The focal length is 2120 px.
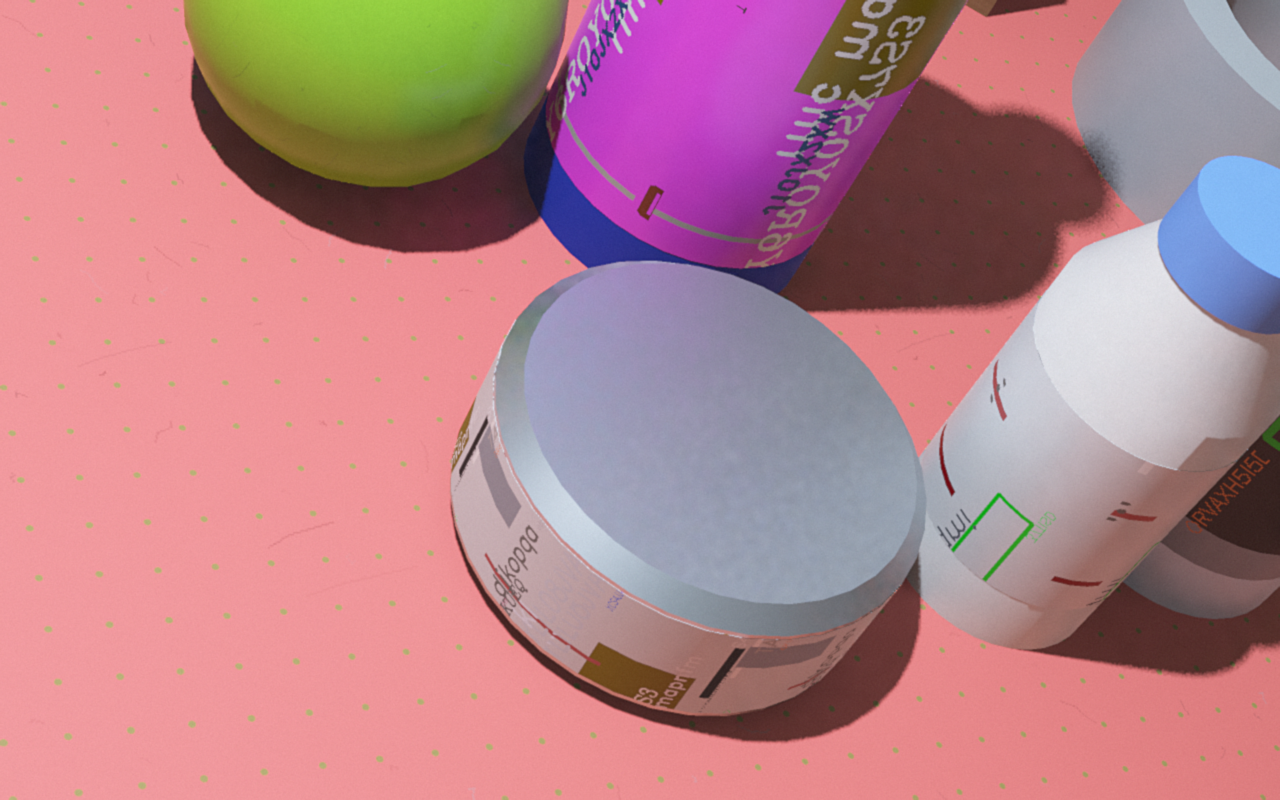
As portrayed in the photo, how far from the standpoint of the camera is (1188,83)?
510 millimetres

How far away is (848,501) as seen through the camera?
0.38m

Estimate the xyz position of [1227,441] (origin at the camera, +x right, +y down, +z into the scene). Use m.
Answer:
(0.104, 0.007, 0.376)

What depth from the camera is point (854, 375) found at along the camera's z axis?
0.40m

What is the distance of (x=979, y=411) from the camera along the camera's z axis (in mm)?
404

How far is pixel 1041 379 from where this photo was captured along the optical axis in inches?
15.17

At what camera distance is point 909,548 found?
1.258 ft

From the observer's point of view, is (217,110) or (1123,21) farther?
(1123,21)

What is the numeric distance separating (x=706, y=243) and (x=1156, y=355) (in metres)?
0.10

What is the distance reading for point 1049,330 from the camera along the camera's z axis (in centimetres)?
38.4

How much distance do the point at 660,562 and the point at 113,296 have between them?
11.8 centimetres

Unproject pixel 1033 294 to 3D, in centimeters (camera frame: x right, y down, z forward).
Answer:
(9.2, -2.5, 49.7)

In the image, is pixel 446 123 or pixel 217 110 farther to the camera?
pixel 217 110

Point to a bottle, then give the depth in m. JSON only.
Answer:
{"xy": [1107, 414], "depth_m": 0.376}

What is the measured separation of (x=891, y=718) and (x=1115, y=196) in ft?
0.62

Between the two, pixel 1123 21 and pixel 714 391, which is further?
pixel 1123 21

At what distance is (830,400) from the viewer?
397mm

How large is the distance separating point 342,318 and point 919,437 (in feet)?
0.41
